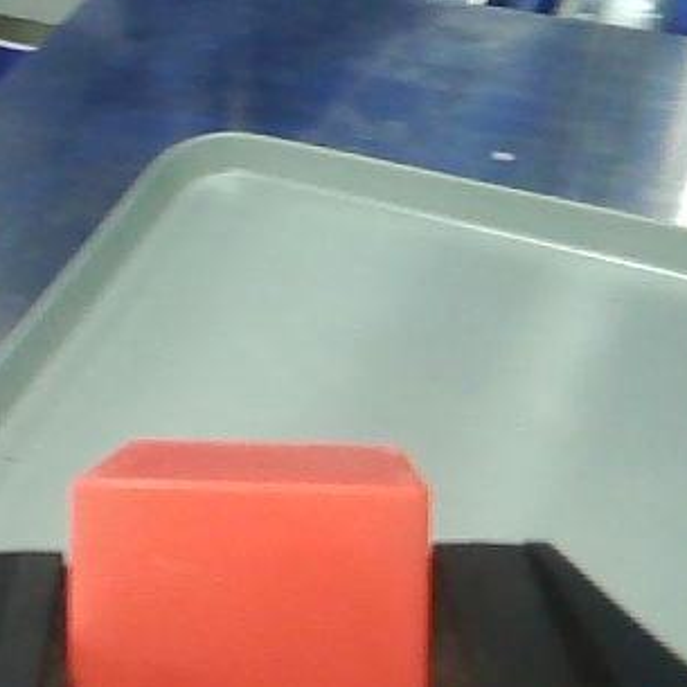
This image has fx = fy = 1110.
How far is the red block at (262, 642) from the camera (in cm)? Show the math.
Real size ~ 3.3 cm
Edge pixels: (67, 639), (427, 646)
Size in pixels = sqrt((427 - 67)**2 + (646 - 639)**2) = 360 px
Depth = focal length * real size / size in pixels = 1110 * 3.3 / 360 = 10.2 cm
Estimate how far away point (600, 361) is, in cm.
38.4
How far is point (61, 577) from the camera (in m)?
0.106
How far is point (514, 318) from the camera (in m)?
0.403
